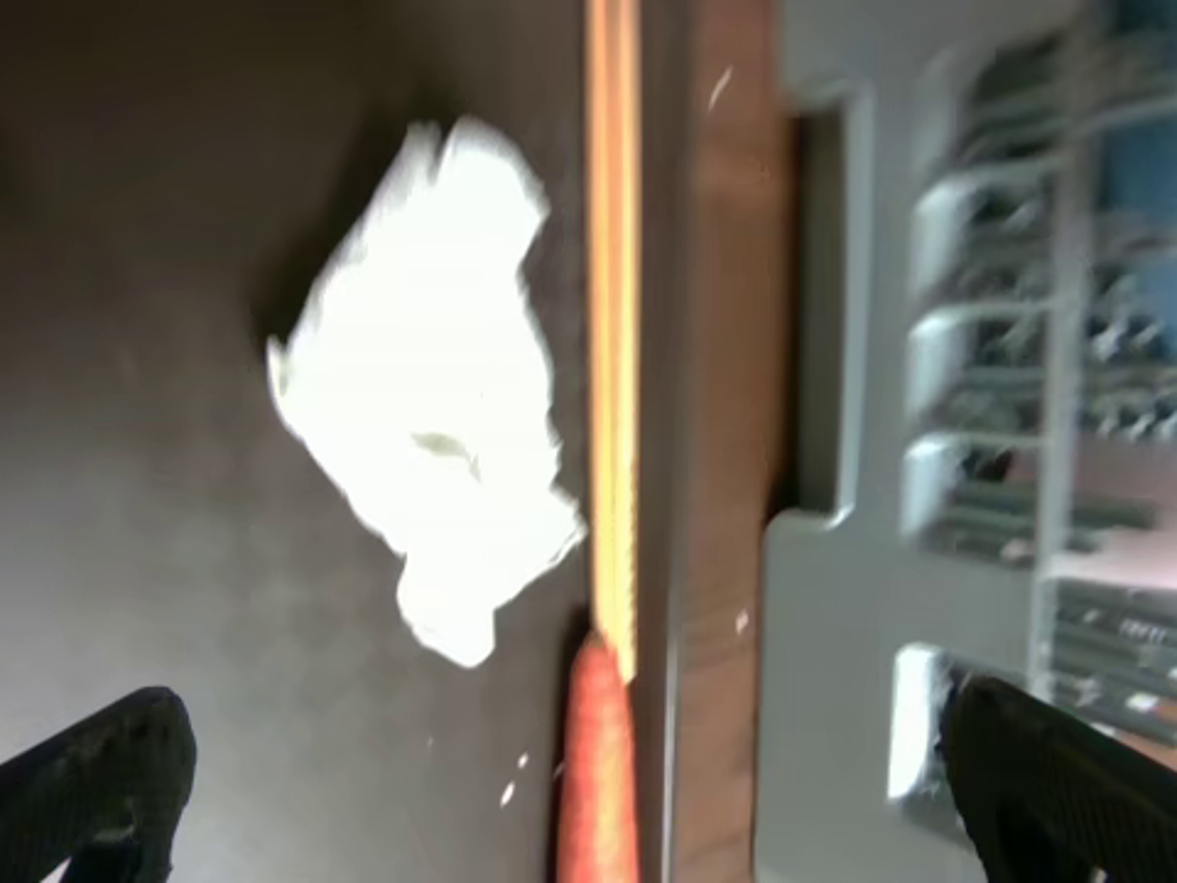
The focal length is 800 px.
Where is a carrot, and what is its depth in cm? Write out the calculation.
Location: (594, 714)
Edge pixels: (565, 757), (631, 757)
Apparent size = 631 − 565 = 66 px
Physical size ≈ 2.0 cm
Depth = focal length × physical size / apparent size = 800 × 2.0 / 66 = 24.2 cm
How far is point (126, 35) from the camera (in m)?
0.167
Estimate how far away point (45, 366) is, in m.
0.165
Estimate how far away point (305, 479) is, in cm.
20.0
